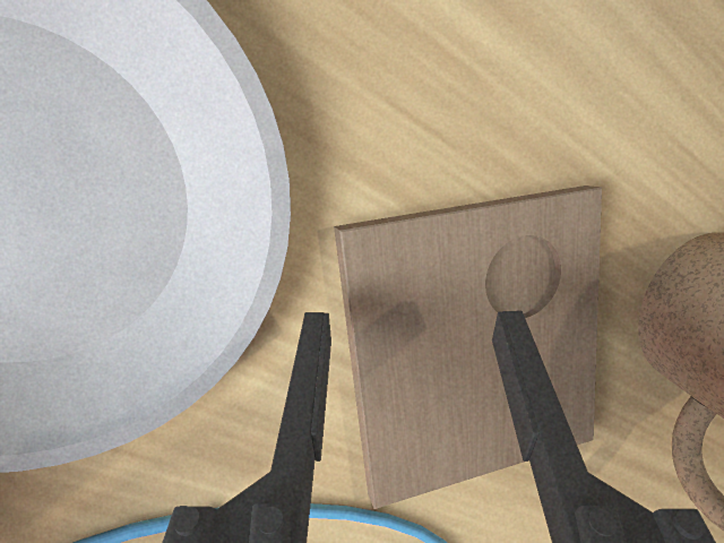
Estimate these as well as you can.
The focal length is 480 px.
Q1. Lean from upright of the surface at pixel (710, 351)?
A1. 5 deg

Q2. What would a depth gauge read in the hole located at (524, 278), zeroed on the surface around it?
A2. 0.3cm

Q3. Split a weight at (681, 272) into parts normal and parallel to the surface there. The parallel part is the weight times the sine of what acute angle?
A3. 81 deg

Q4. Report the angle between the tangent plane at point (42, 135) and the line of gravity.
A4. 90 deg

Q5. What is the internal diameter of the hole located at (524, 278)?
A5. 2.9cm

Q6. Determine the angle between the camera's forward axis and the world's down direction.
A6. 22 deg

